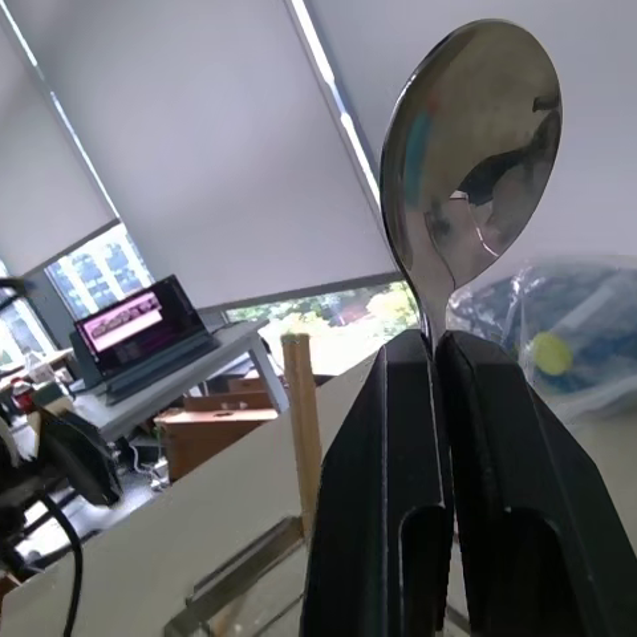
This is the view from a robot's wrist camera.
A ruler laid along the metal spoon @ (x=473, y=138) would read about 5.4 cm.
